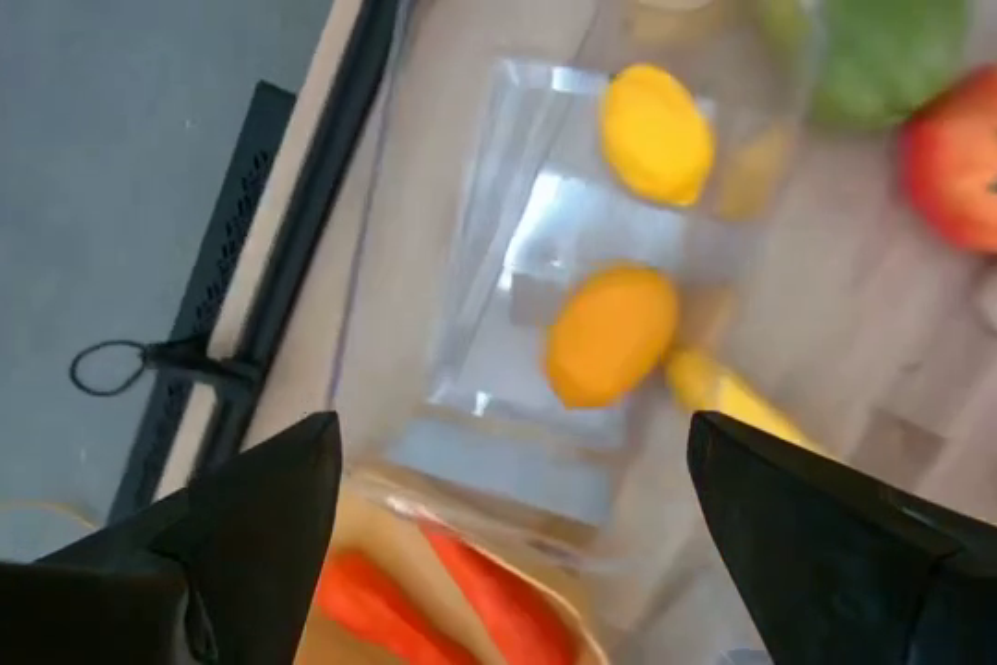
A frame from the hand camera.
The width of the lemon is 58 millimetres.
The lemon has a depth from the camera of 277 millimetres.
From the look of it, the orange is 284 millimetres from the camera.
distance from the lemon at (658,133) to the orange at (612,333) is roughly 95 millimetres
